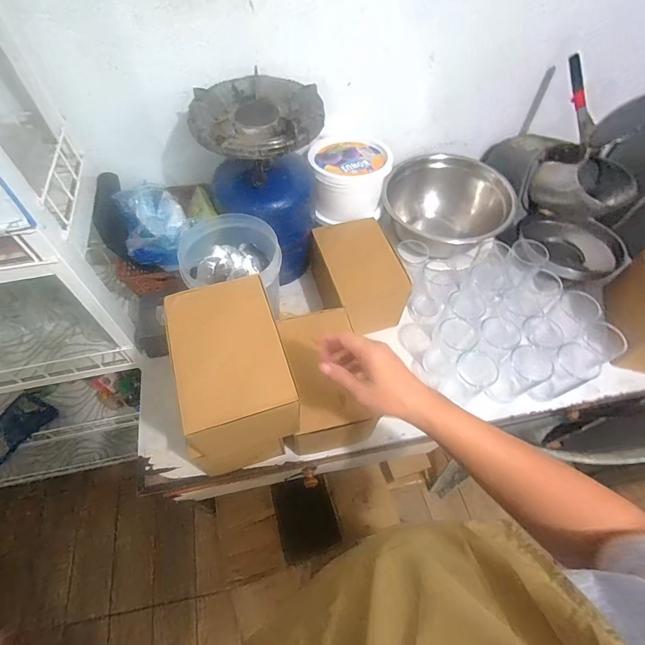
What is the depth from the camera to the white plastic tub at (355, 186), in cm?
79.4
